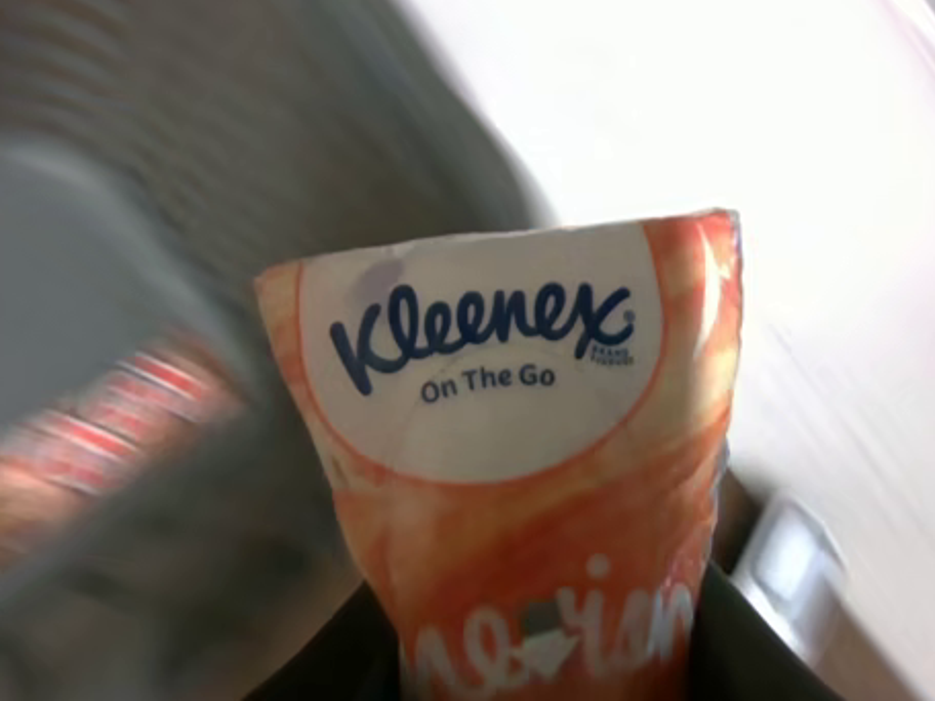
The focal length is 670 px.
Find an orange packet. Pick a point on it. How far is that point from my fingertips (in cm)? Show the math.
Where the fingertips would meet: at (527, 568), depth ≈ 9.5 cm
Orange packet: at (509, 363), depth ≈ 6.6 cm
Ahead = object depth - fingertip depth = 6.6 - 9.5 = -2.9 cm
Right of the fingertips ≈ -0.1 cm
Down from the fingertips ≈ -3.1 cm
Distance = sqrt(ahead^2 + right^2 + down^2) = sqrt((-2.9)^2 + (-0.1)^2 + (-3.1)^2) = 4.2 cm
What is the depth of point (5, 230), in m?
0.368
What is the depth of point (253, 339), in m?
0.424
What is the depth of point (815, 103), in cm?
45.0
